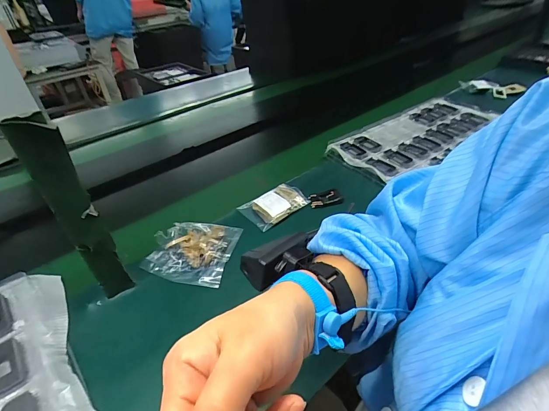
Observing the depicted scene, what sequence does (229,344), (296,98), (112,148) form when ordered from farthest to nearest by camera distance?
(296,98)
(112,148)
(229,344)

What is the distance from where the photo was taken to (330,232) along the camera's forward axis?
302mm

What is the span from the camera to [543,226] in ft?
0.69

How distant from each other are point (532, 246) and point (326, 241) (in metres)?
0.15

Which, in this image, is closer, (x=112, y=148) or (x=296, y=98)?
(x=112, y=148)

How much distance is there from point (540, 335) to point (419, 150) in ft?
2.28

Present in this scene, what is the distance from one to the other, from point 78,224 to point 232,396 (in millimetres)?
371

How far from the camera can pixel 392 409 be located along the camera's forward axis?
1.238 feet

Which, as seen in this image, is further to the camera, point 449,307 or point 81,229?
point 81,229

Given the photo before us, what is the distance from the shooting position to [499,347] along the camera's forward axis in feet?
0.63

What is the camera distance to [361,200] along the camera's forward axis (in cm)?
67.2

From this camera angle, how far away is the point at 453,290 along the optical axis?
0.843 feet

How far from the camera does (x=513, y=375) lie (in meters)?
0.19

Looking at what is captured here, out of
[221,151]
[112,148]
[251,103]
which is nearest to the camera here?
[221,151]

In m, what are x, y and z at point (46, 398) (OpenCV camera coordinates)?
(-0.270, 0.229, 0.375)

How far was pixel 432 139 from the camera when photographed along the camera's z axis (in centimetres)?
84.2

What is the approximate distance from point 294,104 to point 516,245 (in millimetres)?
1236

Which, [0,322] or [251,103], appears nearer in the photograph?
[0,322]

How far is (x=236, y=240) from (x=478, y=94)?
1092 millimetres

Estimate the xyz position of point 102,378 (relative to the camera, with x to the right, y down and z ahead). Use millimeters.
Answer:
(-227, 230, 420)

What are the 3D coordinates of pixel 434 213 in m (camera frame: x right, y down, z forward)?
(0.142, 0.007, 0.280)

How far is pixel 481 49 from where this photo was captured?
5.087ft

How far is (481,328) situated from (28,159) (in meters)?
0.47
